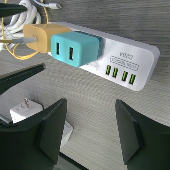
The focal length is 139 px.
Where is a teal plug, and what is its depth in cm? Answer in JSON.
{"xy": [74, 48], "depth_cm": 12.9}
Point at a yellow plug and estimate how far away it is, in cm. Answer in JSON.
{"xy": [41, 33], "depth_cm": 15.1}
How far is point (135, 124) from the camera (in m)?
0.079
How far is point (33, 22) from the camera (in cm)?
24.2
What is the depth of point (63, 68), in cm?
25.5
